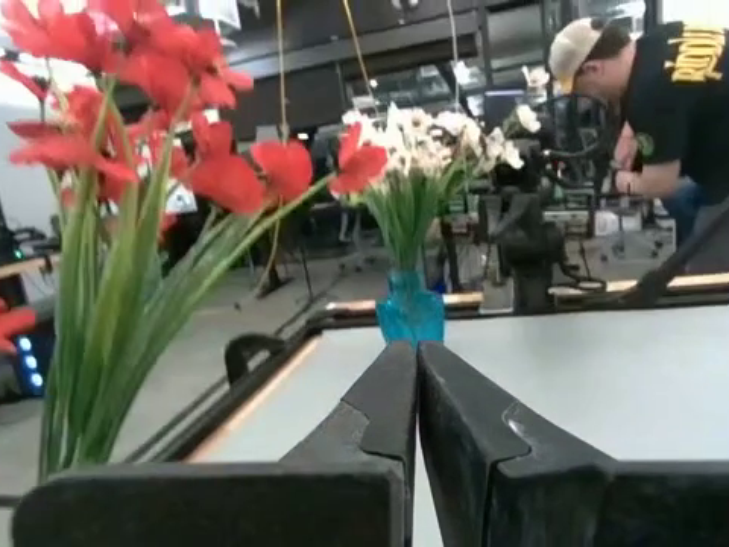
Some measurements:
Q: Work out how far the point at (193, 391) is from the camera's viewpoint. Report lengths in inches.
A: The point at (193, 391) sits about 112.8in away.
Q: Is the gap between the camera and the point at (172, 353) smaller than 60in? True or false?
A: False.
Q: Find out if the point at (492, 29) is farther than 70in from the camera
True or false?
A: True.
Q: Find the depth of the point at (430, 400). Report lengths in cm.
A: Somewhere near 8.6cm.
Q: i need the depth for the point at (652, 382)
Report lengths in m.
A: Estimated at 0.499m.
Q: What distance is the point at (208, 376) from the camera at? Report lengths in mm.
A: The camera is 3066mm from the point at (208, 376).
